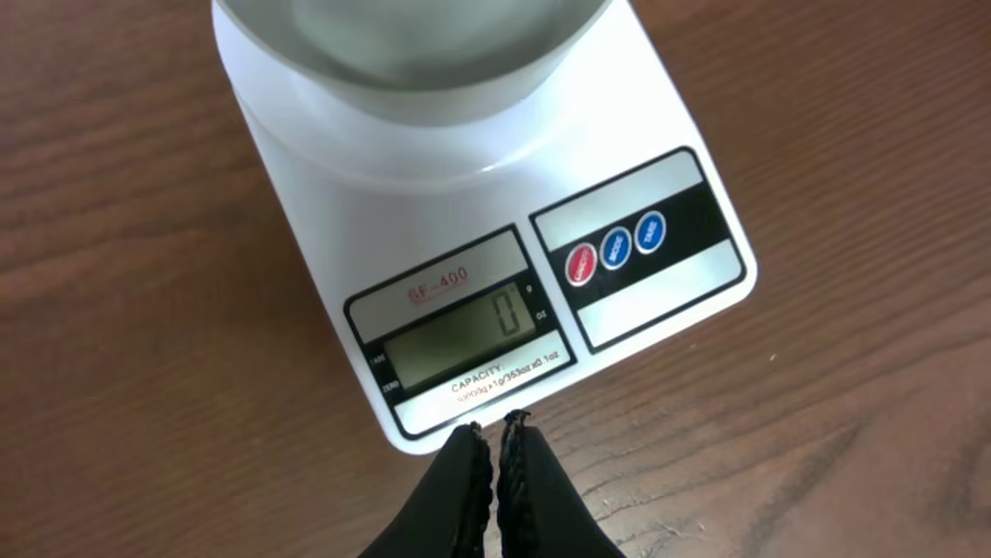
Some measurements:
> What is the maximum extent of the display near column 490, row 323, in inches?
~2.0 inches.
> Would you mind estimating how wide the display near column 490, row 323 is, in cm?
~1.8 centimeters.
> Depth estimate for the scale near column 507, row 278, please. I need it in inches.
~7.1 inches.
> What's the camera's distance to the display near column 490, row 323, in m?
~0.180 meters.
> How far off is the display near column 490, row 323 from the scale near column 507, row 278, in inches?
~0.7 inches.
